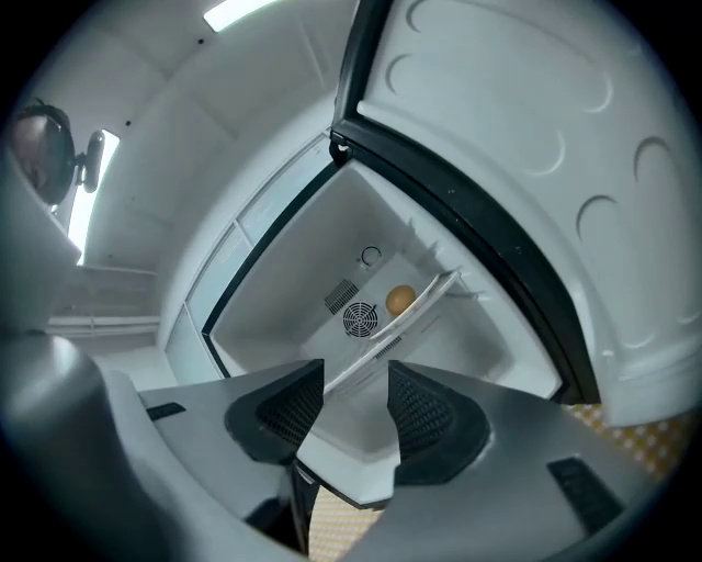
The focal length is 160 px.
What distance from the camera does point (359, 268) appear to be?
0.39 metres

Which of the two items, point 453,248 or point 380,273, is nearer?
point 453,248

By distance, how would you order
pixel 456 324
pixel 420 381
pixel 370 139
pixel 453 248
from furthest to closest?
pixel 456 324 > pixel 453 248 > pixel 370 139 > pixel 420 381

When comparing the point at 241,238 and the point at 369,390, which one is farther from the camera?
the point at 241,238

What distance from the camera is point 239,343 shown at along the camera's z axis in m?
0.28

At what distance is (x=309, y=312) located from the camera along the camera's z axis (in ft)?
1.37

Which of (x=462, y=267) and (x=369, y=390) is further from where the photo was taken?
(x=369, y=390)

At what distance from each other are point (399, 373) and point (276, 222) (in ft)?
0.75

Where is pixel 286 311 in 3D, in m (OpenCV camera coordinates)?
(-0.150, 0.068, 0.368)

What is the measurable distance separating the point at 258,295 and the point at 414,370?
0.26 m

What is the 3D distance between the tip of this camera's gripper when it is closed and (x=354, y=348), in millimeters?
297

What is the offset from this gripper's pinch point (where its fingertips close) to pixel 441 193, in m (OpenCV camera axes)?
(0.081, -0.125, 0.010)

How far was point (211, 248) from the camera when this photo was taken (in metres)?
1.25

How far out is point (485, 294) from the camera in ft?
0.54

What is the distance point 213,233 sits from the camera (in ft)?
4.27

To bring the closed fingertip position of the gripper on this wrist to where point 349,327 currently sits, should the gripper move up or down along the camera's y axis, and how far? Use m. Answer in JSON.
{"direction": "down", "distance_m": 0.055}

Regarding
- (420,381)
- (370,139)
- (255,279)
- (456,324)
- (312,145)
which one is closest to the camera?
(420,381)

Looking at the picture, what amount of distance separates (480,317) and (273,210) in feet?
4.50

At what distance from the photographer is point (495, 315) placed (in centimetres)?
17.5

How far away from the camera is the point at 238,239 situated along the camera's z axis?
3.964 feet

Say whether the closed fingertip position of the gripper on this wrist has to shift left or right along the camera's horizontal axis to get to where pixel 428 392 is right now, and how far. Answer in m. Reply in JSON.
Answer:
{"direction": "right", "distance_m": 0.046}

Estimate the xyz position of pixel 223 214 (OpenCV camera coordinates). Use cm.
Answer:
(-122.3, -64.2, 129.0)

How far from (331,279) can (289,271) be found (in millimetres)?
142

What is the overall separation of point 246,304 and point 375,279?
270 millimetres

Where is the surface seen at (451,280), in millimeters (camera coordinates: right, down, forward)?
(125, -2, 190)

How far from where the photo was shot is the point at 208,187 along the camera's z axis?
1404 millimetres

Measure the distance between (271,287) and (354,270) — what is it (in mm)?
195
